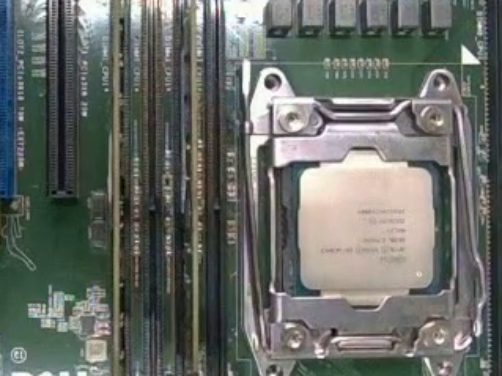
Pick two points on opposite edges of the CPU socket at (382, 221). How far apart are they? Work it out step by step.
Actual span ≈ 7.6 cm
Edge pixels: (239, 224), (474, 220)
Span in the image = √((474 - 239)² + (224 - 220)²) = 235 px
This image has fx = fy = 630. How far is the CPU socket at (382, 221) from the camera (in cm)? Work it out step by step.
Distance from the camera = focal length × actual span / span in the image = 630 × 7.6 / 235 = 20.4 cm
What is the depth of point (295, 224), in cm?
19.8
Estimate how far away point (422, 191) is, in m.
0.20
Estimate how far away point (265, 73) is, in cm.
20.2
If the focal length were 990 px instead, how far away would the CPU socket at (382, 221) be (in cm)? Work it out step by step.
Distance from the camera = focal length × actual span / span in the image = 990 × 7.6 / 235 = 32.0 cm
